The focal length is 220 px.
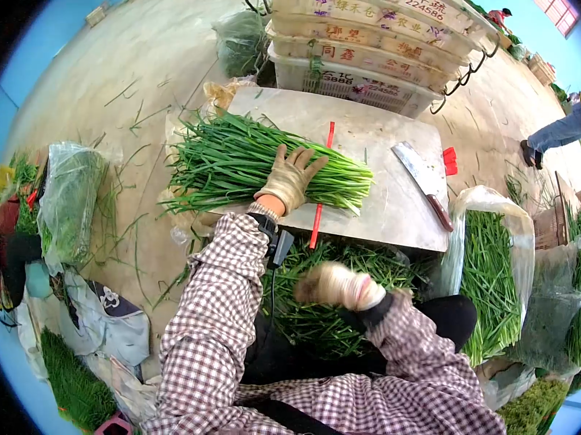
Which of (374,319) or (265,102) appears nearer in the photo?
(374,319)

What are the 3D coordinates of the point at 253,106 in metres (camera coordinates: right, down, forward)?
(-0.115, -0.327, 0.596)

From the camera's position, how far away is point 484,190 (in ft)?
1.59

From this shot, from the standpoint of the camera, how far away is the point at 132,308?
746 millimetres

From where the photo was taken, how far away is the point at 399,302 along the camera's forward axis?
1.041 ft

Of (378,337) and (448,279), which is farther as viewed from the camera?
(448,279)

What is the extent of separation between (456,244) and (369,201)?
29.0 centimetres

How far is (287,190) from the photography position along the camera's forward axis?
411 millimetres

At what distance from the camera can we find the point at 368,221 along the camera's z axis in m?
0.51

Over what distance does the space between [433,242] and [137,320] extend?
1134 mm

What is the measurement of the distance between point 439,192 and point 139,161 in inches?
49.83

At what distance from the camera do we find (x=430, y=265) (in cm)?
57.5

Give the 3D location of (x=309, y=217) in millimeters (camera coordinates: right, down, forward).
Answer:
(44, -1, 513)

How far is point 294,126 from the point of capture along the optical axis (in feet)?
1.89

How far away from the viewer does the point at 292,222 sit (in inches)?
20.08

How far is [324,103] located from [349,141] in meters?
0.16

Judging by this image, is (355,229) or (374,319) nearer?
(374,319)

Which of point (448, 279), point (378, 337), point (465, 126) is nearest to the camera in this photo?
point (378, 337)

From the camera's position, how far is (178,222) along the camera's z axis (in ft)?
2.16

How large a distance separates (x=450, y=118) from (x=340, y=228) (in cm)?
121.7

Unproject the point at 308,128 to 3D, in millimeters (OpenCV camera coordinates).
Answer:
(46, -247, 578)

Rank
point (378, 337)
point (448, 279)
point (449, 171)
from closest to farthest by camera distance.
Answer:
point (378, 337), point (448, 279), point (449, 171)

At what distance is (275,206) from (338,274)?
162 mm
